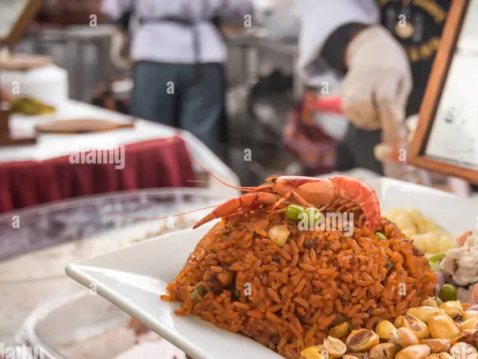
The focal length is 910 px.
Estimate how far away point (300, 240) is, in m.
0.44
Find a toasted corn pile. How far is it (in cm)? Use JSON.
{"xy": [413, 353], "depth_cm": 39.5}
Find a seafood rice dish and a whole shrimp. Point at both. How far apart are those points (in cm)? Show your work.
Seafood rice dish: pixel (300, 265), depth ≈ 43.0 cm
Whole shrimp: pixel (302, 197), depth ≈ 46.3 cm
Offset across the image ≈ 3.4 cm
Depth offset = 46.3 - 43.0 = 3.3 cm
Total distance = sqrt(offset across the image^2 + depth offset^2) = sqrt(3.4^2 + 3.3^2) = 4.7 cm
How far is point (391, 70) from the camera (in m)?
0.69
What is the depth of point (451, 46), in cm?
58.5
